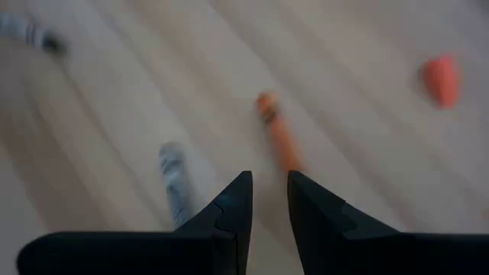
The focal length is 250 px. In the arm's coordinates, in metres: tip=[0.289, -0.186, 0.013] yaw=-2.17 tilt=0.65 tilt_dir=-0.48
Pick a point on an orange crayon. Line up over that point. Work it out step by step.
Orange crayon: pixel (279, 134)
Going straight down, the gripper lands at: (271, 184)
Gap right in the picture ≈ 0.004 m
Gap up in the picture ≈ 0.026 m
Picture right, in the arm's axes = (cos(yaw), sin(yaw)) = (cos(-2.17), sin(-2.17)) = (-0.564, -0.826)
Picture up, in the arm's axes = (-sin(yaw), cos(yaw)) = (0.826, -0.564)
Move = gap right · picture right + gap up · picture up = 0.004 · (-0.564, -0.826) + 0.026 · (0.826, -0.564) = (0.019, -0.018) m
Target = tip + move = (0.289, -0.186) + (0.019, -0.018) = (0.308, -0.204) m
Length of the move = √(0.019² + (-0.018)²) = 0.026 m
Lined up before moving (within 0.02 m)? 0.026 ≥ 0.02, so no
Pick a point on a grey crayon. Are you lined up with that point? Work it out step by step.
Grey crayon: pixel (176, 183)
Going straight down, the gripper lands at: (271, 184)
Gap right in the picture ≈ -0.049 m
Gap up in the picture ≈ 0.001 m
Picture right, in the arm's axes = (cos(yaw), sin(yaw)) = (cos(-2.17), sin(-2.17)) = (-0.564, -0.826)
Picture up, in the arm's axes = (-sin(yaw), cos(yaw)) = (0.826, -0.564)
Move = gap right · picture right + gap up · picture up = -0.049 · (-0.564, -0.826) + 0.001 · (0.826, -0.564) = (0.028, 0.040) m
Target = tip + move = (0.289, -0.186) + (0.028, 0.040) = (0.317, -0.146) m
Length of the move = √(0.028² + 0.040²) = 0.049 m
Lined up (within 0.02 m)? 0.049 ≥ 0.02, so no
